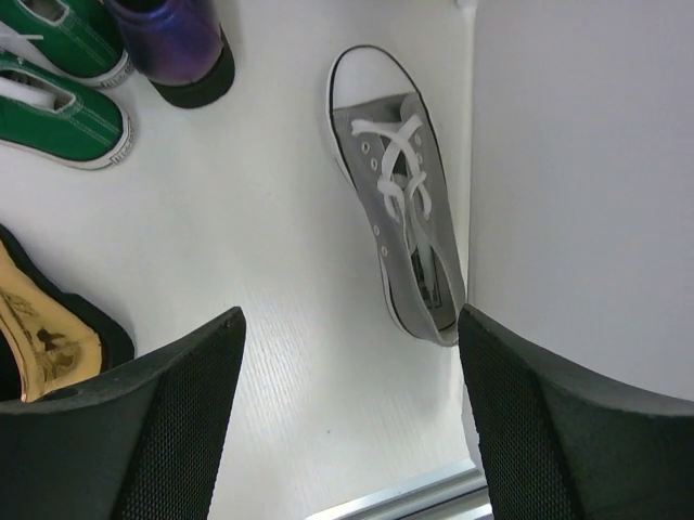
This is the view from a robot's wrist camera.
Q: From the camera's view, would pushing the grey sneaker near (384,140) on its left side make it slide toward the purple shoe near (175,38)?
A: No
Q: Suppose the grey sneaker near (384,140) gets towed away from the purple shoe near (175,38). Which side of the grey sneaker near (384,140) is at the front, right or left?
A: Right
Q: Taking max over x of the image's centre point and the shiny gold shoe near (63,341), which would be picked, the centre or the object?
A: The centre
